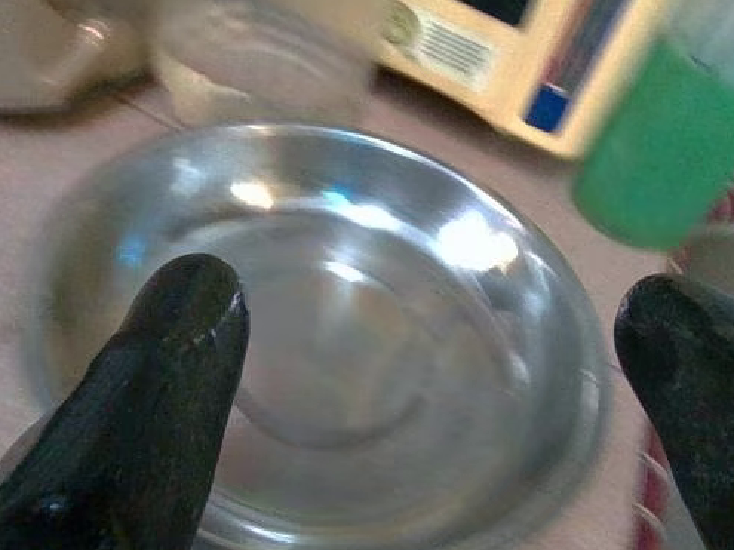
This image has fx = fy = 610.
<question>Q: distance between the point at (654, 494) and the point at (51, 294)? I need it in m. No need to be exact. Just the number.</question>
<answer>0.19</answer>
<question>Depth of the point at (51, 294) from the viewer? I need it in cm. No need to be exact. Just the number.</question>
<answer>16</answer>
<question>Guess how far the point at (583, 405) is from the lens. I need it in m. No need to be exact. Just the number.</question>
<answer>0.17</answer>
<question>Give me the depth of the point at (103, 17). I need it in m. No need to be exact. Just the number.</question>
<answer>0.21</answer>
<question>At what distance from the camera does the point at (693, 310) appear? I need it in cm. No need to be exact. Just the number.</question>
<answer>8</answer>
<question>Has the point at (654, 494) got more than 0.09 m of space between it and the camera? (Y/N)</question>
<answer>Y.</answer>
